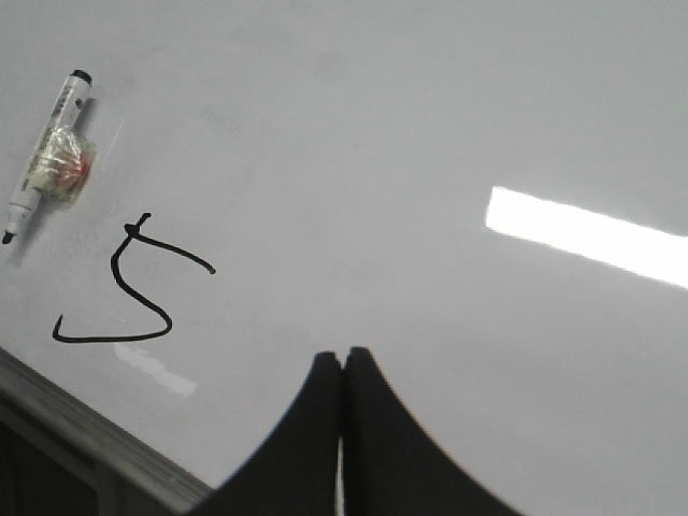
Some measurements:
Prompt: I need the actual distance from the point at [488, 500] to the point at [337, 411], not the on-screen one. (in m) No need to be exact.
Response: 0.03

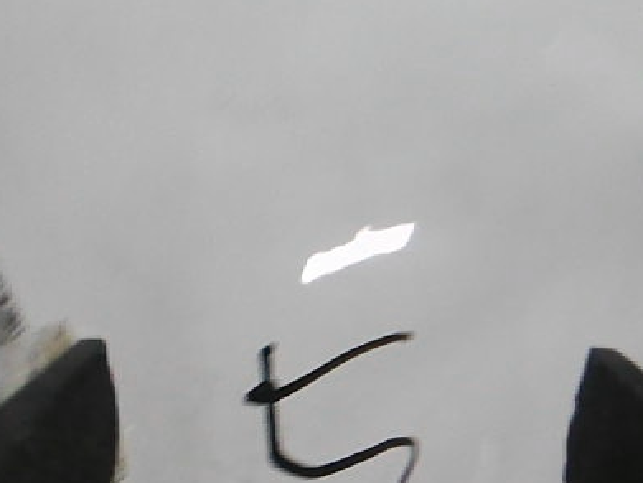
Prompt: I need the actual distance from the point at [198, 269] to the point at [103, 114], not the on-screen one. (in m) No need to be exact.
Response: 0.05

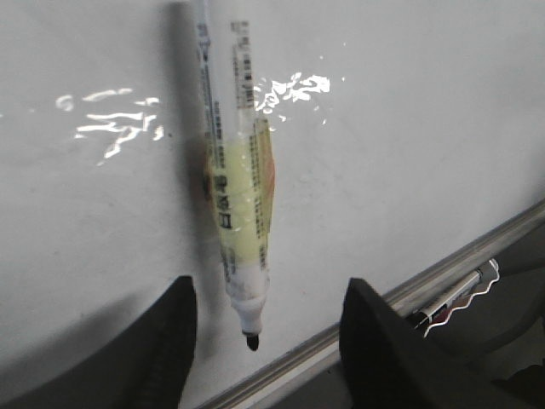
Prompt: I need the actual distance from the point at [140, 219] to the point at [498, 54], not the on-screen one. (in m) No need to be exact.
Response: 0.22

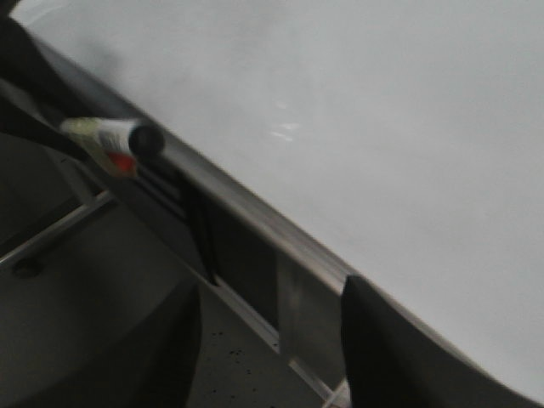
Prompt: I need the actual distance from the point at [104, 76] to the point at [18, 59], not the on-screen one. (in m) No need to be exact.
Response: 0.12

